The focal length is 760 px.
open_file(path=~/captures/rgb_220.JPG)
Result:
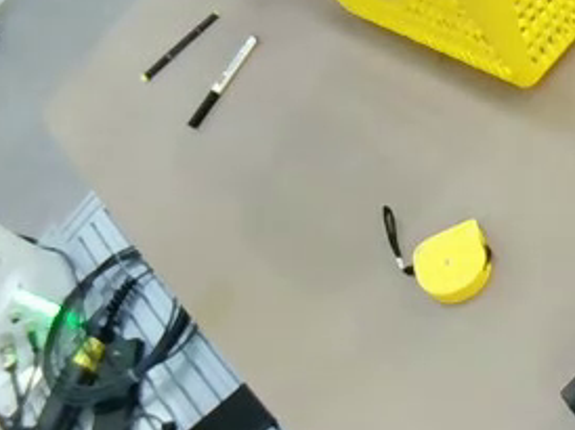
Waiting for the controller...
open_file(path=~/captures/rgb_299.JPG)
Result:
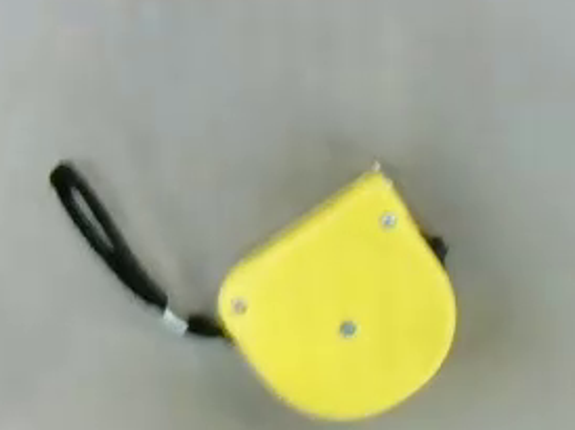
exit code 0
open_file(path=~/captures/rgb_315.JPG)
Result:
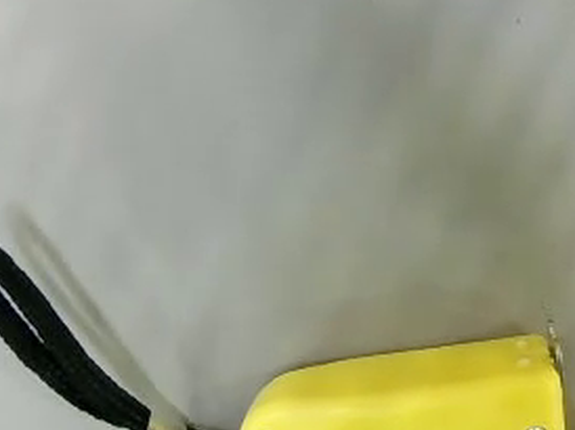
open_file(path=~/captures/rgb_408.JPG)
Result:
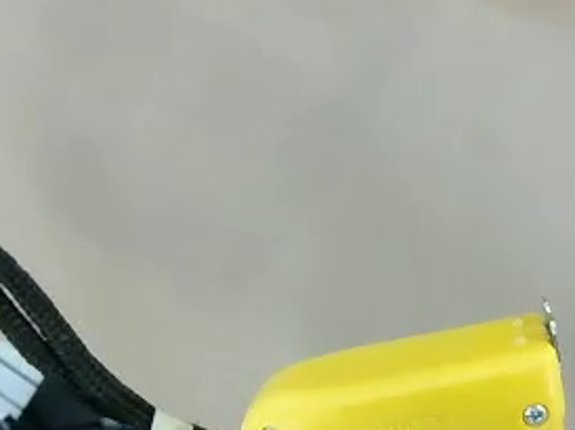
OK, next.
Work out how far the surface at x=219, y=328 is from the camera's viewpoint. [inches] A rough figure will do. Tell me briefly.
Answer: Maybe 18 inches.
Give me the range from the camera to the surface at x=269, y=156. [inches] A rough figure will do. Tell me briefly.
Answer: Looks like 17 inches.
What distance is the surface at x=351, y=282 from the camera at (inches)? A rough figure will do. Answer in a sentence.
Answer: The surface at x=351, y=282 sits about 17 inches away.
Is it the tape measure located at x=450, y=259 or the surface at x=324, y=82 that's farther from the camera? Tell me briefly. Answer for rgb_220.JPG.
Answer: Farther: the surface at x=324, y=82
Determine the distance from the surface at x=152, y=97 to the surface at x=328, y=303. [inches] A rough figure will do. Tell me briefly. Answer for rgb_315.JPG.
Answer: approx 2 inches
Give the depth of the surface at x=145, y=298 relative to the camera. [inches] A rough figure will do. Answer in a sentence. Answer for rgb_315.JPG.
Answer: The surface at x=145, y=298 sits about 6 inches away.
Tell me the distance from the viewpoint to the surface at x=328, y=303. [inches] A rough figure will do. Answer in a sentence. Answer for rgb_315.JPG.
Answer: I'd say 6 inches.
